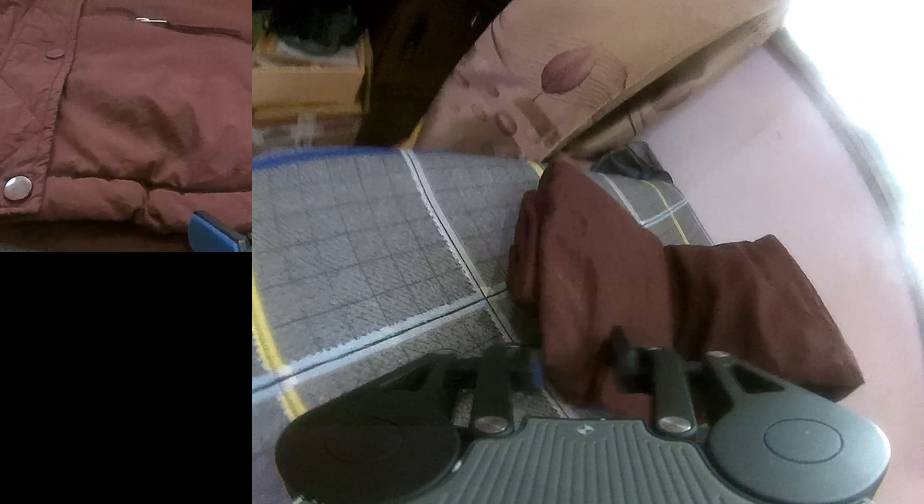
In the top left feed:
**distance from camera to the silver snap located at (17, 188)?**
The silver snap located at (17, 188) sits about 16.4 centimetres away.

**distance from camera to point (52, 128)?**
Point (52, 128) sits about 19.1 centimetres away.

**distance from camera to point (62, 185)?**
Point (62, 185) sits about 17.0 centimetres away.

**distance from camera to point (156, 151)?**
Point (156, 151) sits about 19.3 centimetres away.

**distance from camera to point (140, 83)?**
Point (140, 83) sits about 22.4 centimetres away.

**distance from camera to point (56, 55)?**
Point (56, 55) sits about 24.5 centimetres away.

